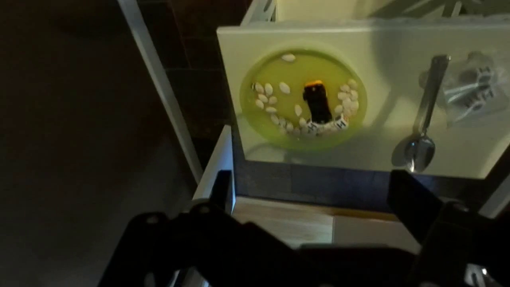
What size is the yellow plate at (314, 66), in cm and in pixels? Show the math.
Physical size ≈ 18.7 cm
Edges: (240, 99), (366, 99)
Size in the image = 366 − 240 = 126 px
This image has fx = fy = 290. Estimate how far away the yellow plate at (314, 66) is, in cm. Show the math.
Distance = focal length × physical size / size in the image = 290 × 18.7 / 126 = 43.0 cm
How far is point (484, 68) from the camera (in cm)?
35.8
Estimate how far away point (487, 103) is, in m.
0.390
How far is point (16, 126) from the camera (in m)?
0.742
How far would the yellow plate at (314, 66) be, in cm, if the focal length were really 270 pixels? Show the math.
Distance = focal length × physical size / size in the image = 270 × 18.7 / 126 = 40.1 cm
